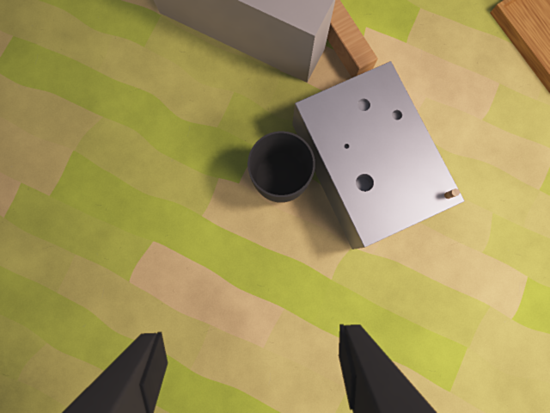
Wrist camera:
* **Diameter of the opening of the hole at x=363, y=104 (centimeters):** 1.1
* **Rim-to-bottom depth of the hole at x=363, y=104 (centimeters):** 0.6
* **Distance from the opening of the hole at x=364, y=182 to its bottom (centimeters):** 1.5
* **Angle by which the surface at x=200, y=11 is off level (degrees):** 90
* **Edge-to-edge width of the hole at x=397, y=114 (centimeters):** 0.9
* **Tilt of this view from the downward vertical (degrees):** 8
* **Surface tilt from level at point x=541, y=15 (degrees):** 0
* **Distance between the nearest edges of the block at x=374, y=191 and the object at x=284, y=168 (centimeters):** 0.4
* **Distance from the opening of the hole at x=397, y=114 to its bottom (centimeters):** 0.6
